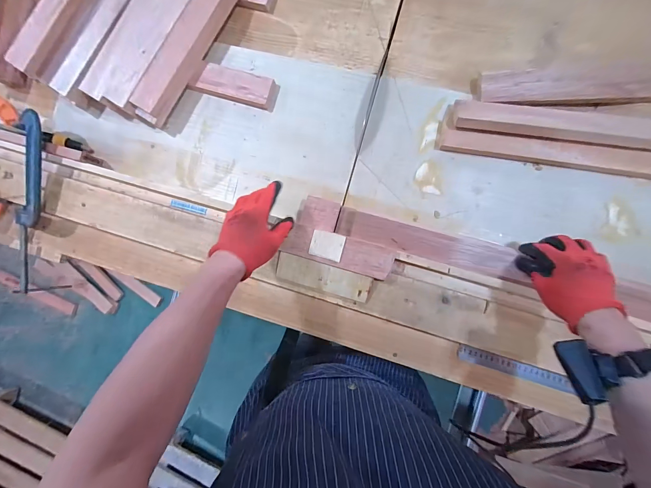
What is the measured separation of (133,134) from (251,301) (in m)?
0.45

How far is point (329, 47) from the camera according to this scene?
619 millimetres

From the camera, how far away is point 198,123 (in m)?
0.64

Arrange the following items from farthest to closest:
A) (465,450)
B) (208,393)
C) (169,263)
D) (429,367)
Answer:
(208,393), (169,263), (429,367), (465,450)

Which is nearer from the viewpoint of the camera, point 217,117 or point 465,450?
point 465,450

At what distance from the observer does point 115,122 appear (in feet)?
2.19

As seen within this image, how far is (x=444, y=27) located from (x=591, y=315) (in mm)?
573

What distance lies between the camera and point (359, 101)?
1.961 feet

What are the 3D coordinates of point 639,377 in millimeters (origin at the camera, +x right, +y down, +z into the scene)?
(355, 151, 335)

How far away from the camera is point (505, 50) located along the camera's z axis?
0.57 metres

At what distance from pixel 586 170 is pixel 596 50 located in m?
0.21

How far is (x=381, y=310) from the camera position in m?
0.55

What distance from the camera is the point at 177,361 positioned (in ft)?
1.05

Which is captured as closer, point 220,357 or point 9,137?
point 9,137

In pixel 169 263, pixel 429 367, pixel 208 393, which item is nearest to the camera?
pixel 429 367

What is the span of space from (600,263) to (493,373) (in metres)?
0.27

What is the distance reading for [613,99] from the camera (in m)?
0.51

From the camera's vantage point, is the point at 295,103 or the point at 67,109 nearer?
the point at 295,103

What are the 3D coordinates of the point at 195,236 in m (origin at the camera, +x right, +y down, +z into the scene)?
(-0.259, -0.015, 0.597)

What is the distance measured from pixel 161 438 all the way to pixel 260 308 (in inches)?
12.94

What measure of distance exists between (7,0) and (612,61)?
123.8 centimetres

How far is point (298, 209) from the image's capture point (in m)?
0.61

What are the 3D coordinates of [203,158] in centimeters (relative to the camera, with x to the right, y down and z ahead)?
(-26.1, -18.4, 64.2)
